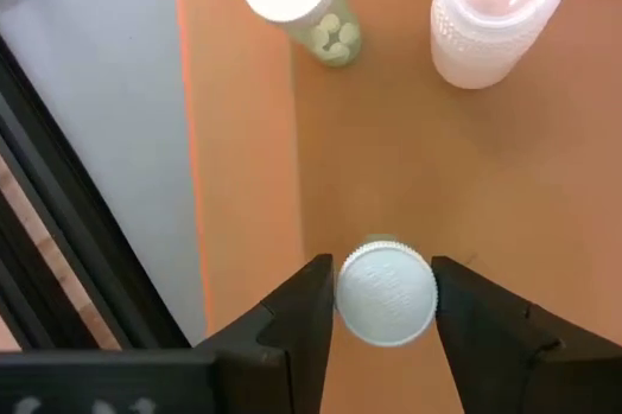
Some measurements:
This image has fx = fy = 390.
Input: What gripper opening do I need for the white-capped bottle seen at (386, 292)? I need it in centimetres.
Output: 2.6 cm
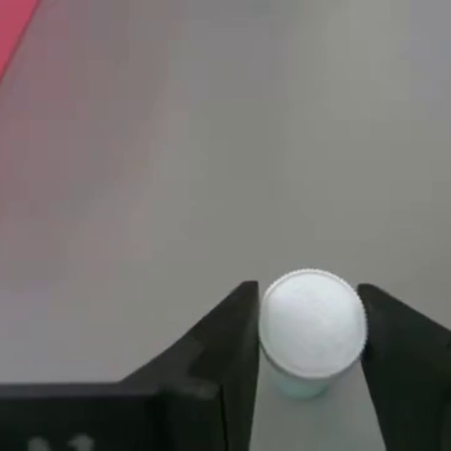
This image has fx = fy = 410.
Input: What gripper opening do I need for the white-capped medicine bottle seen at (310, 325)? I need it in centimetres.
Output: 2.6 cm
